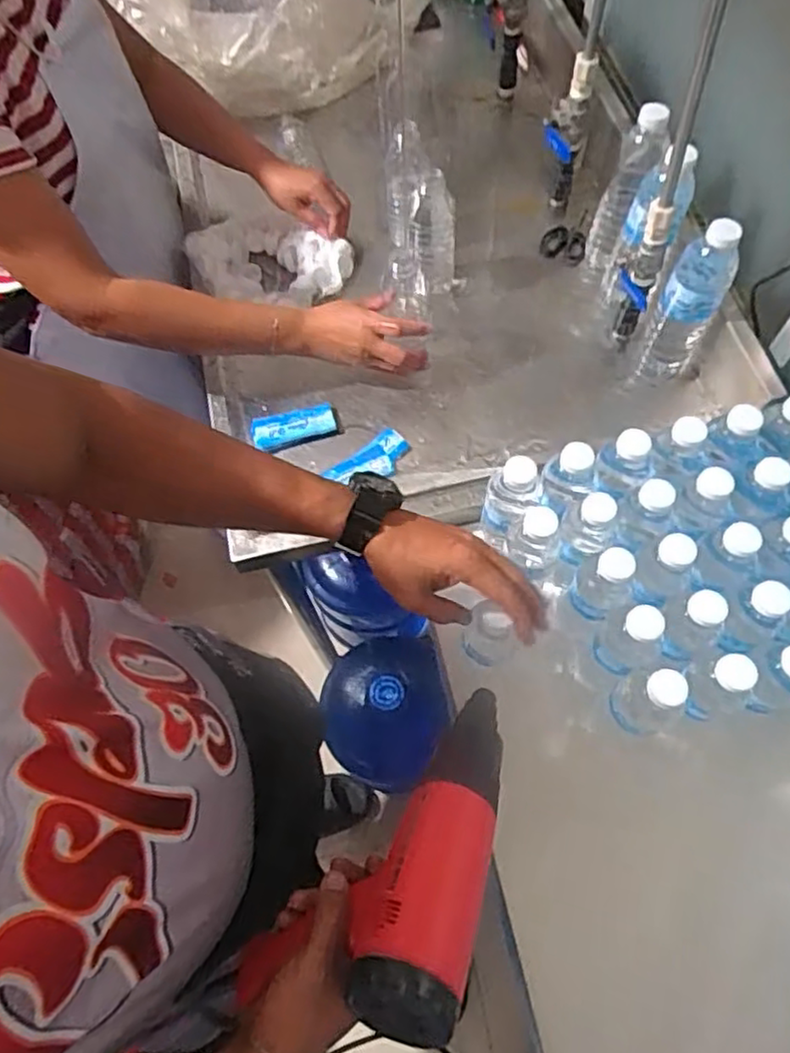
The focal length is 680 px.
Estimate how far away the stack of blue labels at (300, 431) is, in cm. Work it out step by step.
Endpoints: (250, 439), (338, 419)
Actual size ≈ 11.3 cm
Size in the image = √((338 − 250)² + (439 − 419)²) = 90 px
Depth = focal length × actual size ÷ size in the image = 680 × 11.3 ÷ 90 = 85.4 cm
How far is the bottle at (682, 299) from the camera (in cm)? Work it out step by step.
Endpoints: (729, 218), (648, 381)
Actual size ≈ 20.6 cm
Size in the image = √((729 − 648)² + (381 − 218)²) = 182 px
Depth = focal length × actual size ÷ size in the image = 680 × 20.6 ÷ 182 = 77.0 cm
